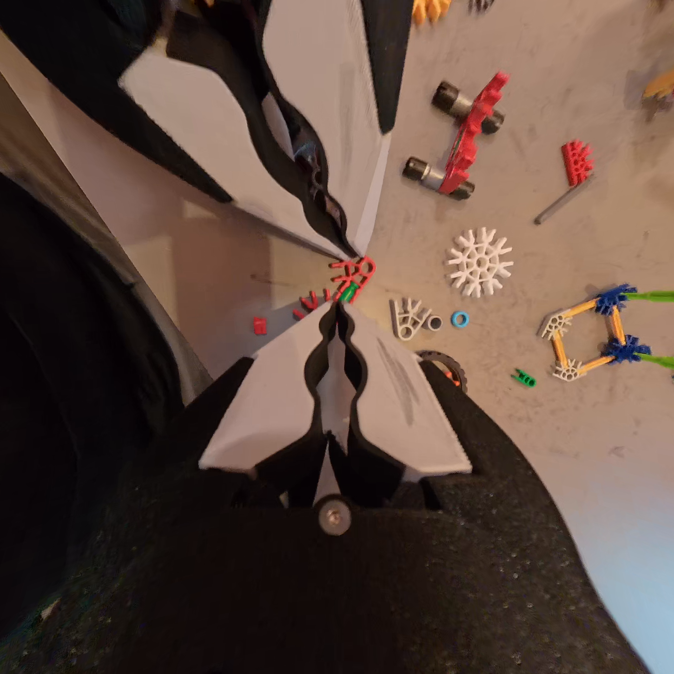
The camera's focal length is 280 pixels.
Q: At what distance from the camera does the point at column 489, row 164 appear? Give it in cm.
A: 15.7cm
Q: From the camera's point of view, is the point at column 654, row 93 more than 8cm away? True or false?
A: true
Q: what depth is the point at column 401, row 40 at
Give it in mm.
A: 67mm
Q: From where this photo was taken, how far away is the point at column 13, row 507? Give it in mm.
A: 126mm
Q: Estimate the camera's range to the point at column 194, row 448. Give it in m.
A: 0.067m
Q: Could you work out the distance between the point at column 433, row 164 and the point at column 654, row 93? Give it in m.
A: 0.129m
